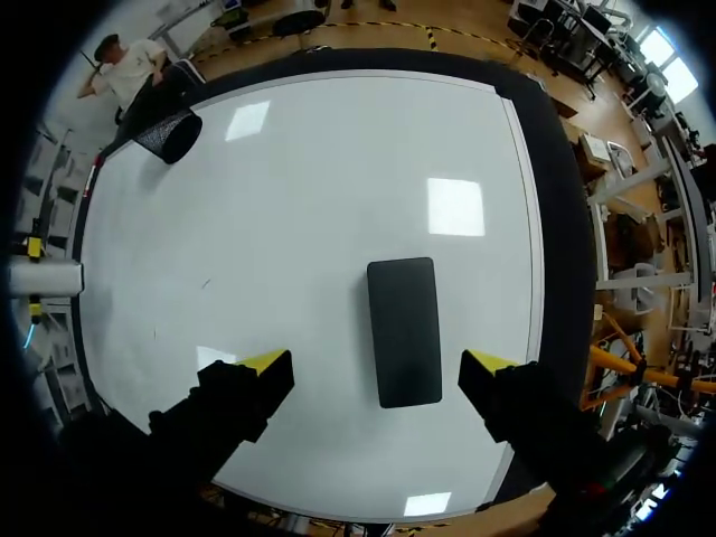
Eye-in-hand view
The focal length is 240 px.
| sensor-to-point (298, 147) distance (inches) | 8.3 |
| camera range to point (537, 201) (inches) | 7.9 |
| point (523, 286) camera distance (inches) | 7.6 |
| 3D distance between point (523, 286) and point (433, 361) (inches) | 4.8 |
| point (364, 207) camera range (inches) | 8.0 |
